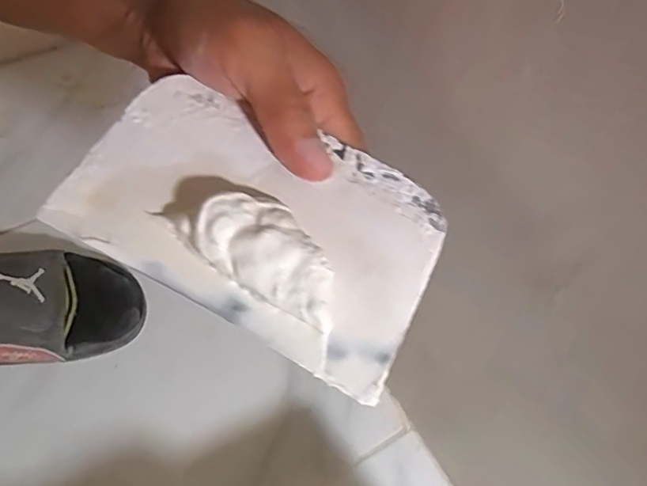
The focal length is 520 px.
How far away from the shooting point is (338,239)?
20.9 centimetres

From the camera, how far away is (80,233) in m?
0.196

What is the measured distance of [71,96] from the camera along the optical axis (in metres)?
0.677

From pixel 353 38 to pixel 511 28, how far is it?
9.3 centimetres

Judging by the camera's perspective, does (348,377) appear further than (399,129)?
No

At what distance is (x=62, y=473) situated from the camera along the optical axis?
1.470 feet

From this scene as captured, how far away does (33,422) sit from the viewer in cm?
46.9

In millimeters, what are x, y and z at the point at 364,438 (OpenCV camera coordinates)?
(36, 174, 462)

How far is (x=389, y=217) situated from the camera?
0.217 metres

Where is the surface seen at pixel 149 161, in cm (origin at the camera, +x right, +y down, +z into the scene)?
(-7.2, -3.4, 21.4)

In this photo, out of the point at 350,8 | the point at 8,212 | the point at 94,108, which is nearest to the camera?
the point at 350,8

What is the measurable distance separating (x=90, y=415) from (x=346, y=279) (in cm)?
38.0

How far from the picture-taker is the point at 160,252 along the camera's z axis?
0.199 metres

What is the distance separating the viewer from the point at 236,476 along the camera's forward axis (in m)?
0.442

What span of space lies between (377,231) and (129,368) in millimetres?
373

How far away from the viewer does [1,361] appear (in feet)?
1.561

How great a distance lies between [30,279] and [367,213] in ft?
1.244

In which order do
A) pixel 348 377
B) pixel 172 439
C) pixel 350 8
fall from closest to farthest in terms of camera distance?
pixel 348 377, pixel 350 8, pixel 172 439

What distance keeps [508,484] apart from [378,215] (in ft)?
0.901

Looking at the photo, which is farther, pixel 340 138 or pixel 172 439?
pixel 172 439

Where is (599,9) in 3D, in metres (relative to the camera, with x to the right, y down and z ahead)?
(0.086, -0.072, 0.160)

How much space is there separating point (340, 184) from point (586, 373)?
0.145m
